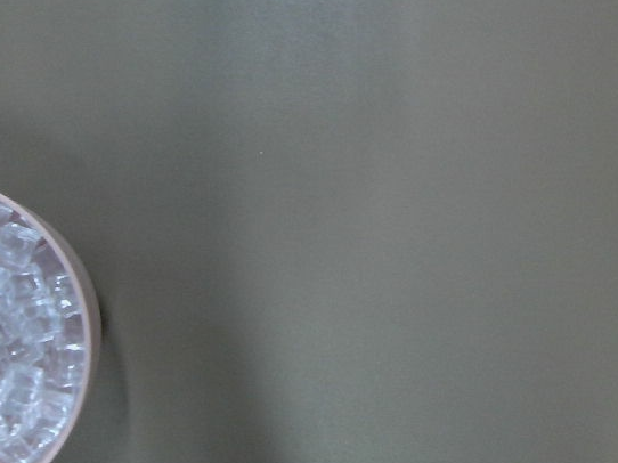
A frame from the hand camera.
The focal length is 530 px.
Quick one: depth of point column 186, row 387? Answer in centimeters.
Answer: about 39.2 cm
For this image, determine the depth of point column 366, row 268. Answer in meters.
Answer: about 0.394 m
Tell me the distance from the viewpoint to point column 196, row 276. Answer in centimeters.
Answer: about 39.1 cm
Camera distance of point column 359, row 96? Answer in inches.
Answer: about 15.5 in
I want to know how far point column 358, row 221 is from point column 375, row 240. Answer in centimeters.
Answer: about 1.9 cm
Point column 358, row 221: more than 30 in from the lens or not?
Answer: nope
